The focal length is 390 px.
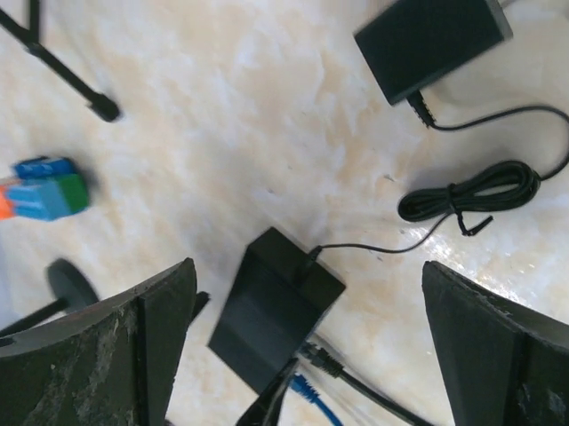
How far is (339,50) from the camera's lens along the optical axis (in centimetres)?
18.8

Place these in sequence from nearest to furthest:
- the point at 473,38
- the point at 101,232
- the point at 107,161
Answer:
the point at 473,38 → the point at 107,161 → the point at 101,232

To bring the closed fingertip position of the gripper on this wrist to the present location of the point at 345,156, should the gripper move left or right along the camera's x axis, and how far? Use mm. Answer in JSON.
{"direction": "right", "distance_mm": 24}

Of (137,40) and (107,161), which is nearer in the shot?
(137,40)

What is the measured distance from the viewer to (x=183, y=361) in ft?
1.469

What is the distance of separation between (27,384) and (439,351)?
11.2 cm

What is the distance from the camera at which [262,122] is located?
0.237 meters

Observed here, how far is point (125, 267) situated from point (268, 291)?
0.242 m

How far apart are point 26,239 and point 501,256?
0.641 meters

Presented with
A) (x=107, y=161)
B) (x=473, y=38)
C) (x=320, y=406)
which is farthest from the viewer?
(x=107, y=161)

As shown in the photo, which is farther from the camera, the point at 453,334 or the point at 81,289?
the point at 81,289

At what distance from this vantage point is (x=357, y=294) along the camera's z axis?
246mm

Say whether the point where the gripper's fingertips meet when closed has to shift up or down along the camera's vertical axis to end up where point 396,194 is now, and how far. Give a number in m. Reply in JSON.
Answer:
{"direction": "up", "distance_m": 0.031}

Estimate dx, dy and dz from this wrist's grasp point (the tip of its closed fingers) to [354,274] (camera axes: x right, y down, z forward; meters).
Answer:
(0.035, 0.018, 0.093)

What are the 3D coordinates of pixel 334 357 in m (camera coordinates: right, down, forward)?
(0.038, 0.109, 0.287)

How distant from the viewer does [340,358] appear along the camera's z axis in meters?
0.282

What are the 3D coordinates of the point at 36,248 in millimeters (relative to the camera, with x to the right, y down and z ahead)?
(-359, 52, 586)

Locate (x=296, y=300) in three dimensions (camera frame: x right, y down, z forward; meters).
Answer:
(0.008, 0.055, 0.243)

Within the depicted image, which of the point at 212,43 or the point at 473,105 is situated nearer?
the point at 473,105

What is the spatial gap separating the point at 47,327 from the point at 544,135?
0.590 ft

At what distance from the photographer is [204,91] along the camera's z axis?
0.840 ft

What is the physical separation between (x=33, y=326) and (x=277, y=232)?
416 mm

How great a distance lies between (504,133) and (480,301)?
0.311 feet

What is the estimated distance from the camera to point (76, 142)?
0.385 meters

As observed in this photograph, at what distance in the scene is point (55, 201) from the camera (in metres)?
0.355

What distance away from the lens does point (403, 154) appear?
0.190 m

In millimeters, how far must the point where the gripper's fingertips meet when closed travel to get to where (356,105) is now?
94
